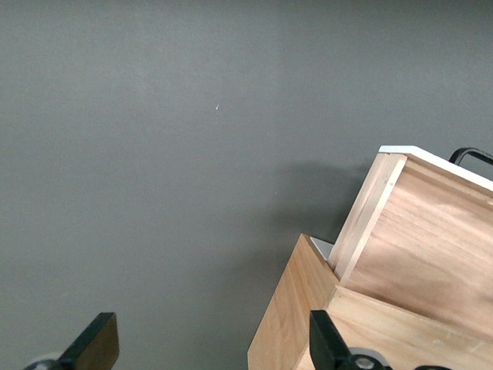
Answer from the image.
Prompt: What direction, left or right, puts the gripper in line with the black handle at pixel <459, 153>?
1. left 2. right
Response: 2

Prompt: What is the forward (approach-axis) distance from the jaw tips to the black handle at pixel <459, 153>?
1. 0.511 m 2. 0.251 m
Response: 2

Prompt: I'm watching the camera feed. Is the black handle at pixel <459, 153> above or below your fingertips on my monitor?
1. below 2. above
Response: 2

